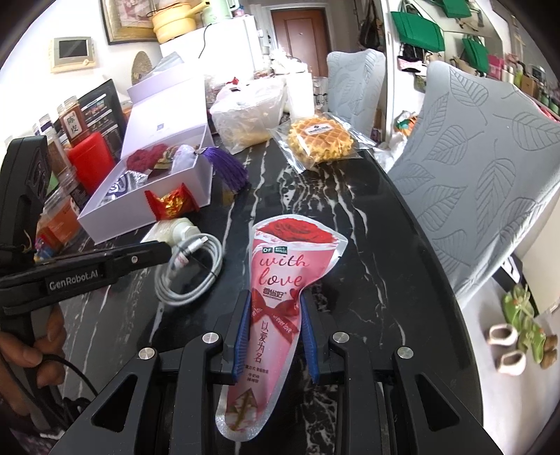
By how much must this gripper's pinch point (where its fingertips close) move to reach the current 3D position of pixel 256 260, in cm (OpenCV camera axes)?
(-1.3, -2.3, 0.5)

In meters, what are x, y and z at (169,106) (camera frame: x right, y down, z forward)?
(-0.259, -0.323, 0.408)

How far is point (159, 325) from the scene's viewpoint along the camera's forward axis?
16.5 centimetres

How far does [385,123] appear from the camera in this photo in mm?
1542

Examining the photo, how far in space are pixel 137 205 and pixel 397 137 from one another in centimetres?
192.6

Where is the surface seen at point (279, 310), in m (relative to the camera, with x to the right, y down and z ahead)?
(0.002, 0.038, 0.111)

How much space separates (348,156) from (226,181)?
0.168m

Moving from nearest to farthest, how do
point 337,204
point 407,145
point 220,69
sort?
point 337,204, point 407,145, point 220,69

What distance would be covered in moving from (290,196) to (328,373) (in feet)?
0.724

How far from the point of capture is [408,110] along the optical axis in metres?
1.457

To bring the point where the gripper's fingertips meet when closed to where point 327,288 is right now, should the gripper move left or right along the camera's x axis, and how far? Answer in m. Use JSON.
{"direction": "right", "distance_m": 0.041}

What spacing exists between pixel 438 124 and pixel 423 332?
1.593 ft

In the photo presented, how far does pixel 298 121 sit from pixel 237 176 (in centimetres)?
12.8

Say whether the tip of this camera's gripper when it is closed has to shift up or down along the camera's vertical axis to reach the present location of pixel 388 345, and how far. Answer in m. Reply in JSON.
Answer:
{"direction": "down", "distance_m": 0.041}

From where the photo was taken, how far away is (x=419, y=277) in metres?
0.158

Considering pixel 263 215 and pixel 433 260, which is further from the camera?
pixel 263 215

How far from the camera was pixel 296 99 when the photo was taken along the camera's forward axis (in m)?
0.332

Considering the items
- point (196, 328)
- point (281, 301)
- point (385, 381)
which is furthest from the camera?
point (196, 328)

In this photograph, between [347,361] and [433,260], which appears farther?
[433,260]

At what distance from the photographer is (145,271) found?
0.697 ft

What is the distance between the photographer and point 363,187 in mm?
254

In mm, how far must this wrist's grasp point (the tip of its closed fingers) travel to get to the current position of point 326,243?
49

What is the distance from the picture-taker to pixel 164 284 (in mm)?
189

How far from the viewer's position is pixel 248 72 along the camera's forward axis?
2.797 feet

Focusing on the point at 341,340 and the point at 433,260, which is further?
the point at 433,260

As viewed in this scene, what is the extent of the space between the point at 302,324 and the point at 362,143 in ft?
0.857

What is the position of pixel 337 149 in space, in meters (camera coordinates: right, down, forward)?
(0.082, -0.118, 0.258)
